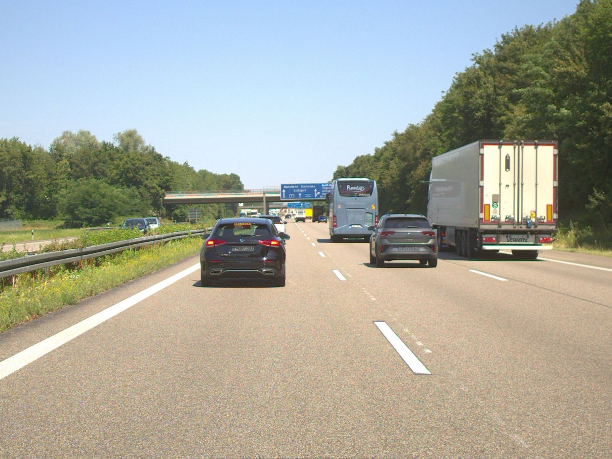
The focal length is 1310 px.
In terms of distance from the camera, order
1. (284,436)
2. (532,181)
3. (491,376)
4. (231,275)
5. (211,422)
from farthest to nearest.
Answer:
1. (532,181)
2. (231,275)
3. (491,376)
4. (211,422)
5. (284,436)

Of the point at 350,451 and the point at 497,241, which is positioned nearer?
the point at 350,451

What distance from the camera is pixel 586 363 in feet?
45.3

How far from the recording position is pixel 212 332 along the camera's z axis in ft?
56.1

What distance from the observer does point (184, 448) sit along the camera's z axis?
28.3 feet

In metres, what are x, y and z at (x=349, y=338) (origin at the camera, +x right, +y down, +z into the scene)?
(0.55, 1.37, 16.63)

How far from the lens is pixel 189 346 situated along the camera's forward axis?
15350mm

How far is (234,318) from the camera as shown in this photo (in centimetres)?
1957

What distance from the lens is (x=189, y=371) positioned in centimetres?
1279

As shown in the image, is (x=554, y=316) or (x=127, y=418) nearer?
(x=127, y=418)

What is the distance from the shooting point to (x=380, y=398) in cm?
1108

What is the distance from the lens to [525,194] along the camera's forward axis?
139ft

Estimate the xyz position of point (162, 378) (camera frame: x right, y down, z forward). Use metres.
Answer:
(-1.35, 1.40, 12.36)

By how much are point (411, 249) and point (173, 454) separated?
28.0m

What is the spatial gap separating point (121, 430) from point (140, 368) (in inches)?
143

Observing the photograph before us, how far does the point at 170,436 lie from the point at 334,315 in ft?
36.2

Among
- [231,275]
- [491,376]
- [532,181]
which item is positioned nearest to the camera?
[491,376]

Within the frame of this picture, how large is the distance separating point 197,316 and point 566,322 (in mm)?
5478

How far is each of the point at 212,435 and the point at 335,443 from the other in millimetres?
909

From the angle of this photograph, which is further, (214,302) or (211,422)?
(214,302)

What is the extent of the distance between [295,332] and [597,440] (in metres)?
8.48

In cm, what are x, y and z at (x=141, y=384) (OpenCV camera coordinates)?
(-151, 141, 1199)

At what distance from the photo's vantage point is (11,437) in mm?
8996
